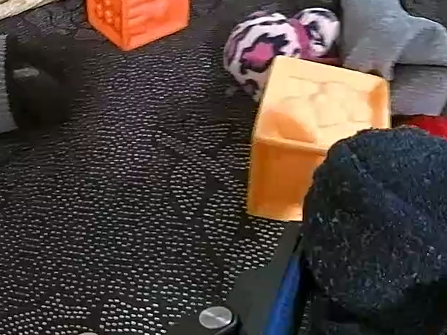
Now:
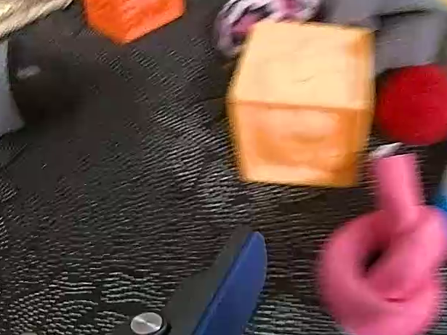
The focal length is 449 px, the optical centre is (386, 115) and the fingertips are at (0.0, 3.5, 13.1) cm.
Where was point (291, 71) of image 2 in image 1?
[312, 115]
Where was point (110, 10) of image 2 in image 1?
[113, 14]
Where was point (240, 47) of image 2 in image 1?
[251, 75]
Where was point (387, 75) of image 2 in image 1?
[399, 124]
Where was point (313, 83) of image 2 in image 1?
[332, 130]
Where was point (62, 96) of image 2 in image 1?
[57, 101]
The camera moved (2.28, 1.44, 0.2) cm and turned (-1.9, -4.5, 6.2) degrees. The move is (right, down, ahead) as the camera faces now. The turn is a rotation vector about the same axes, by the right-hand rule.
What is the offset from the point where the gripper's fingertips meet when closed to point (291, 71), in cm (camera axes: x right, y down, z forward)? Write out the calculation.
In image 1: (312, 115)
Lens distortion: small
With the camera's turn undone = (312, 115) rotated by (1.9, 4.5, -6.2) degrees = (347, 106)
Disparity in x = 347 - 291 = 56 px
Pixels from centre = 347 - 386 = -39 px
Depth = (focal length × move right - pixels from centre × move ahead) / disparity = (449 × 2.28 - (-39) × 0.2) / 56 = (1023.72 - (-7.8)) / 56 = 1031.52 / 56 = 18.4 cm
Right of the camera = (x - centre x) × depth / focal length = (291 - 386) × 18.4 / 449 = -3.9 cm
Down from the camera = (y - centre y) × depth / focal length = (71 - 115) × 18.4 / 449 = -1.8 cm
Offset = (right, down, depth) - fingertips = (-3.9, -1.8, 18.4) - (0.0, 3.5, 13.1) = (-3.9, -5.3, 5.3) cm
Would the fingertips close on that exact spot? no
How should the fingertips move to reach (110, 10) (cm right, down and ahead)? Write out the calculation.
In image 1: (113, 14)
Lens distortion: too large to triangulate
Estimated depth ≈ 23.9 cm
Right of the camera ≈ -17.5 cm
Down from the camera ≈ -6.7 cm
Offset = (right, down, depth) - fingertips = (-17.5, -6.7, 23.9) - (0.0, 3.5, 13.1) = (-17.5, -10.2, 10.8) cm
Would the fingertips close on that exact spot? no
